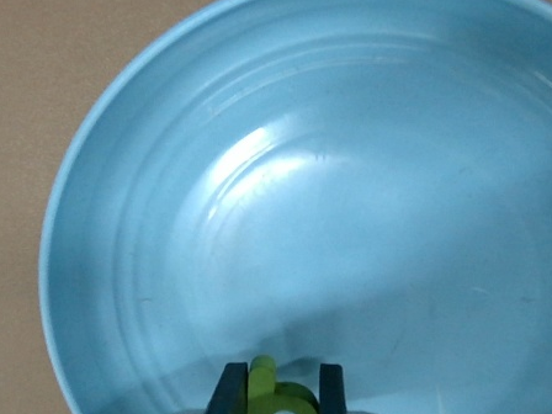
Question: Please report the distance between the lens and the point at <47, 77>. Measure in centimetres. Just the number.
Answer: 16.7

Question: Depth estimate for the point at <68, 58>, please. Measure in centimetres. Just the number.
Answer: 16.4

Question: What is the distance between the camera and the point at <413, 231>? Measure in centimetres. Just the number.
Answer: 15.1

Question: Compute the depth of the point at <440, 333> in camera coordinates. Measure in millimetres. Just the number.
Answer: 156

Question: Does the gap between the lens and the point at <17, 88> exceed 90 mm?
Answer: Yes.

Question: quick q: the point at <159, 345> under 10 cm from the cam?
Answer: No.

